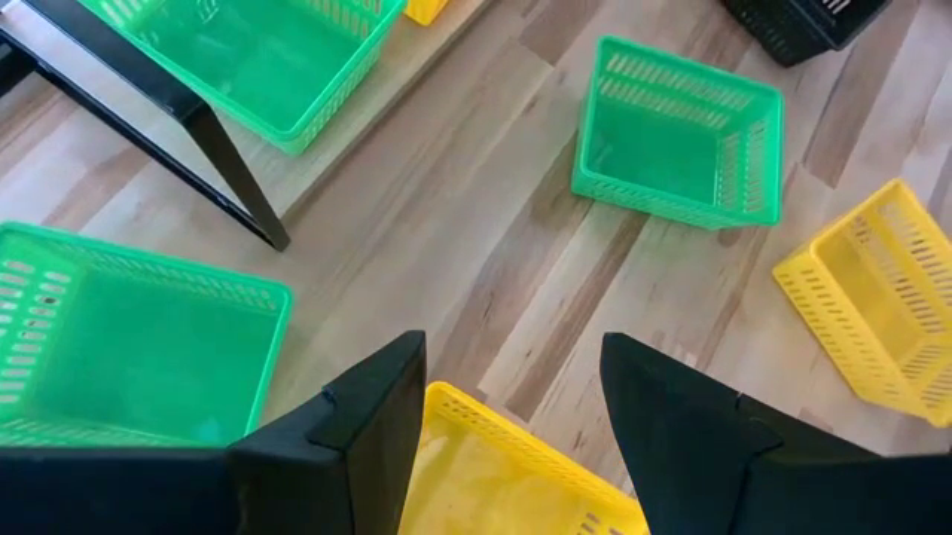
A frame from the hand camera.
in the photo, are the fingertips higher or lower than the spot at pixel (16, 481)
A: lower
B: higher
B
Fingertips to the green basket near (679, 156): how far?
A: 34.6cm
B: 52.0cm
A
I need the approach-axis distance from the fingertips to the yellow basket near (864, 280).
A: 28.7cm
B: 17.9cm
A
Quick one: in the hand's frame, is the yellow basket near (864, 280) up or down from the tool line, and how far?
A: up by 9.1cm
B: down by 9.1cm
B
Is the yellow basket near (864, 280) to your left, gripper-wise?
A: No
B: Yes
A
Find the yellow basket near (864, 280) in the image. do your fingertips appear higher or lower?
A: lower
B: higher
A
